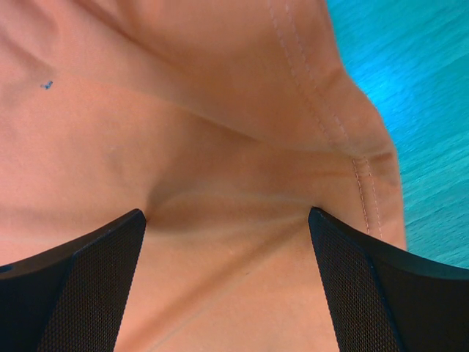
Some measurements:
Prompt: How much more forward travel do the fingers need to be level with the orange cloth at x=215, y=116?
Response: 2.3 cm

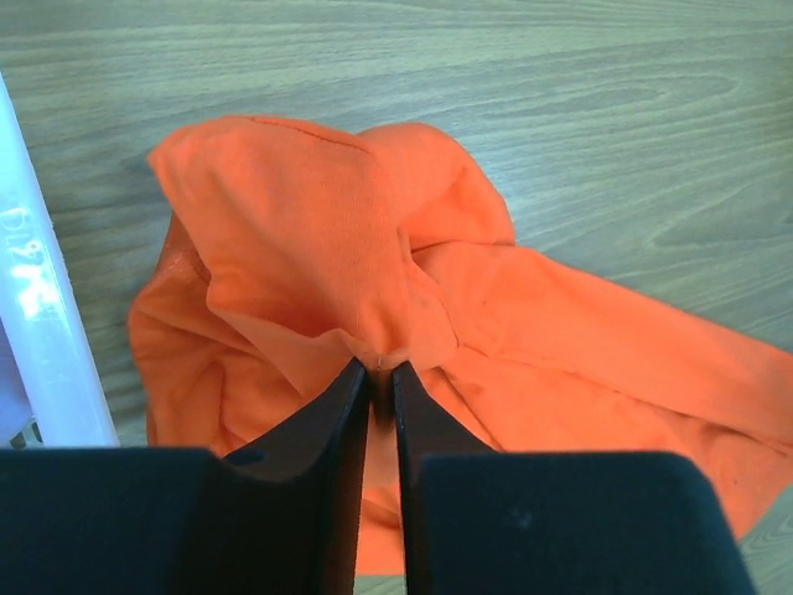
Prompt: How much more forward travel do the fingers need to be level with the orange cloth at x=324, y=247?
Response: 3.8 cm

